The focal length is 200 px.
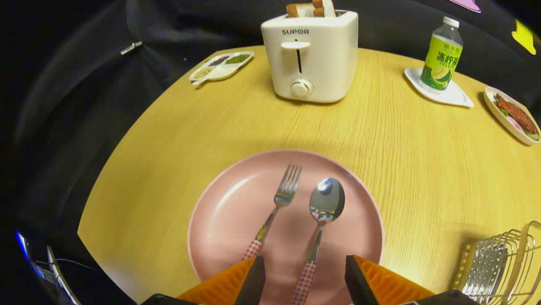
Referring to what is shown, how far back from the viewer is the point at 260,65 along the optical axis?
46.9 centimetres

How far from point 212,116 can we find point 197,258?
0.887ft

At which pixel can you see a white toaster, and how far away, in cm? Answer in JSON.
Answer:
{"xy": [309, 57], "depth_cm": 24.2}

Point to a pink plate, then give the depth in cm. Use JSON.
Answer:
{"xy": [228, 217], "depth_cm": 20.9}

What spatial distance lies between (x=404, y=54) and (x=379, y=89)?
337 millimetres

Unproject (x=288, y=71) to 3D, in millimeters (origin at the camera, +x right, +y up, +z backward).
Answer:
(21, 139, -279)

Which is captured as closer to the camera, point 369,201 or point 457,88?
point 369,201

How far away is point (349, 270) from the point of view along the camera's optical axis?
108mm

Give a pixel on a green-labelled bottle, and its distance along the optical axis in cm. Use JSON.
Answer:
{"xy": [441, 57], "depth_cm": 22.0}

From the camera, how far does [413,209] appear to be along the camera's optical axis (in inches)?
6.78

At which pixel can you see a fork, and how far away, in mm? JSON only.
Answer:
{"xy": [278, 206], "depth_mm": 205}

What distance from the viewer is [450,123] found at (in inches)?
9.34

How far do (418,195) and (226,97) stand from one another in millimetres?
377

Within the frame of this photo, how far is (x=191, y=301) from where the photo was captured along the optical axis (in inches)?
2.77

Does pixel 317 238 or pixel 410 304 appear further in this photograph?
pixel 317 238

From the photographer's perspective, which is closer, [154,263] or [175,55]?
[154,263]

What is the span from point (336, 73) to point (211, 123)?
0.730ft

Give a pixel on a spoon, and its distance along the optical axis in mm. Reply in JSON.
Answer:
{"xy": [320, 217], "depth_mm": 187}

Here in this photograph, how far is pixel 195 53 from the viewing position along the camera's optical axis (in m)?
0.730

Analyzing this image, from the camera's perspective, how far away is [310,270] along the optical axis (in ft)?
0.476

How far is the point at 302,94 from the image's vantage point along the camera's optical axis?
0.297m

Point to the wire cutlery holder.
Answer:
(507, 267)

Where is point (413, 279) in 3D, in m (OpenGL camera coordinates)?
(0.136, -0.139, -0.120)
